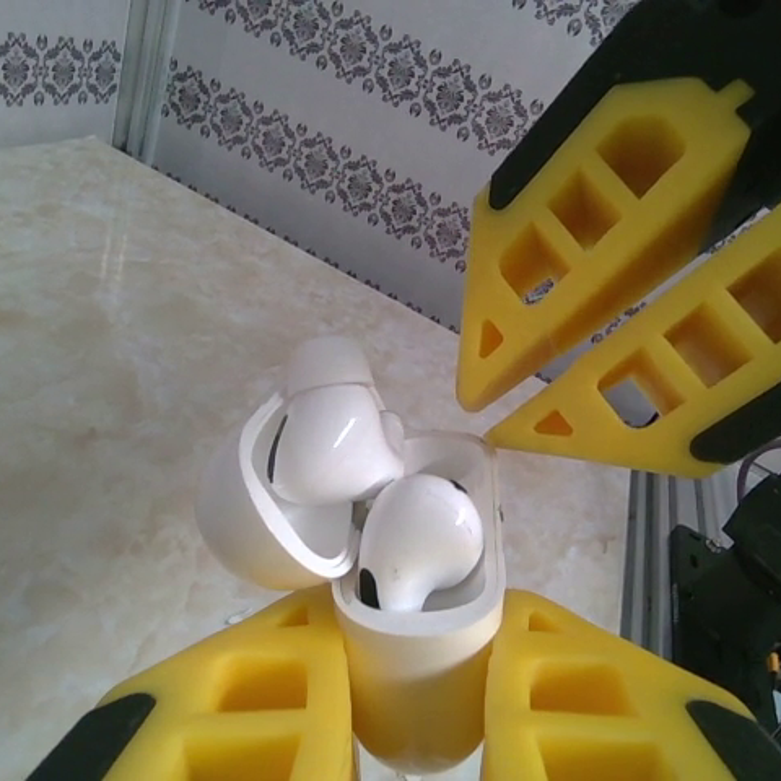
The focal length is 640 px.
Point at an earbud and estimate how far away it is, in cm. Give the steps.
Position in the image: (422, 527)
Edge pixels: (421, 474), (421, 607)
Size in the image = 607 - 474 = 133 px
Actual size ≈ 1.6 cm
Depth = focal length × actual size / size in the image = 640 × 1.6 / 133 = 7.7 cm
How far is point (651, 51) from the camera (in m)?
0.091
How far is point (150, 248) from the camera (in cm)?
59.9
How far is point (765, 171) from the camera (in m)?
0.110
